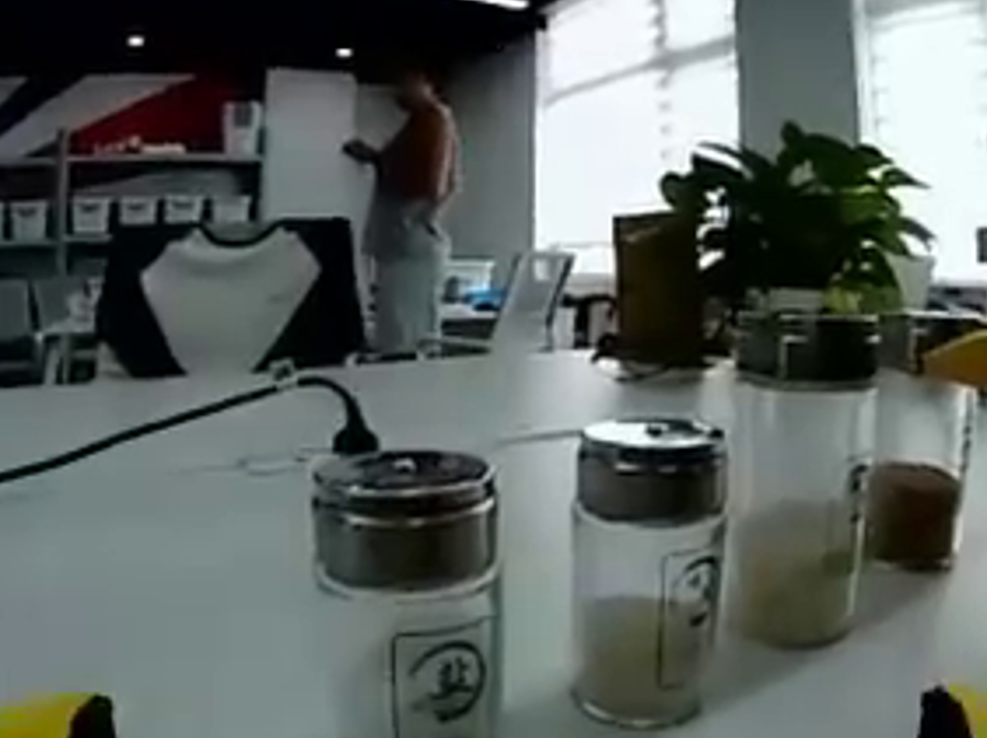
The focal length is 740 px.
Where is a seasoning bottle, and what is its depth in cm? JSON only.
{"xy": [652, 473], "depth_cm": 20.0}
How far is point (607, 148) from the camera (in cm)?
385.0
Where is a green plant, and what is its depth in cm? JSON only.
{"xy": [806, 218], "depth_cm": 91.3}
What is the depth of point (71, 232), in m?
4.078
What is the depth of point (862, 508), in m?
0.249
